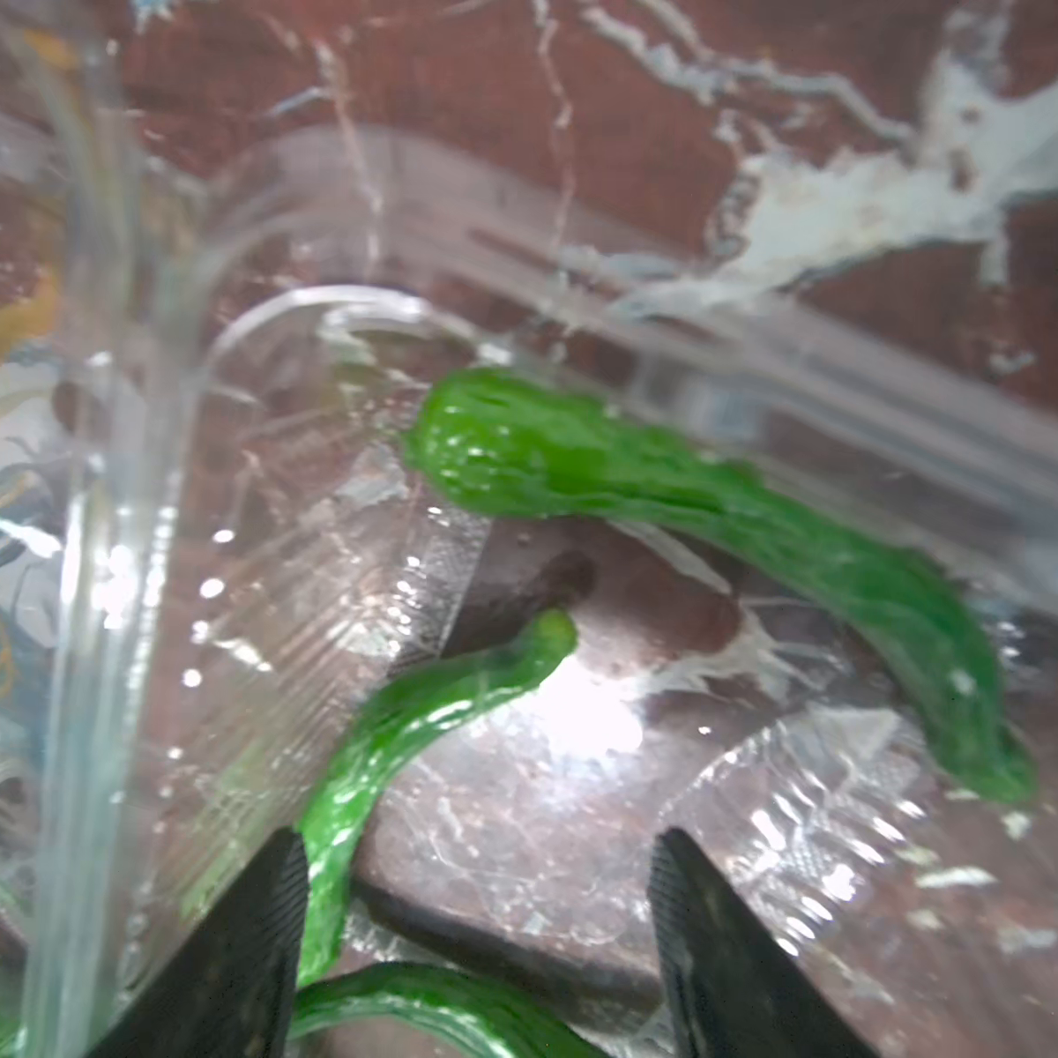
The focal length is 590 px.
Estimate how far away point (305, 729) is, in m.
0.13
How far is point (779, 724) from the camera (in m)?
0.11
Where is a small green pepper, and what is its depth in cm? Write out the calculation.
Position in the image: (521, 450)
Endpoints: (433, 388), (1001, 703)
Size in pixels = √((1001 - 433)² + (703 - 388)²) = 649 px
Physical size ≈ 10.4 cm
Depth = focal length × physical size / size in pixels = 590 × 10.4 / 649 = 9.5 cm
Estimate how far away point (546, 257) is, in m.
0.09
